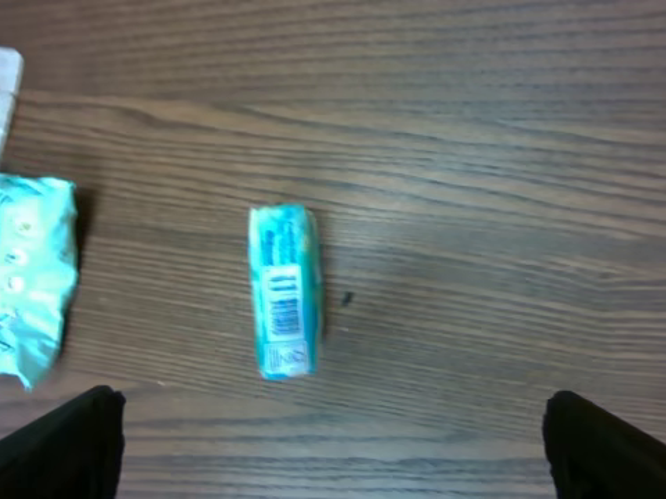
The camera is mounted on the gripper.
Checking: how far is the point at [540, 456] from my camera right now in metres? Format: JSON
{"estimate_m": 0.23}
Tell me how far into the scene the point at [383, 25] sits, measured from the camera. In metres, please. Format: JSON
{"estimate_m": 0.24}
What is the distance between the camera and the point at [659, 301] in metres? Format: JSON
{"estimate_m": 0.22}
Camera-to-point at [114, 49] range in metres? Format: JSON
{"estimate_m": 0.26}
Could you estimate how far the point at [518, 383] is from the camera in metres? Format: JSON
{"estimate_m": 0.23}
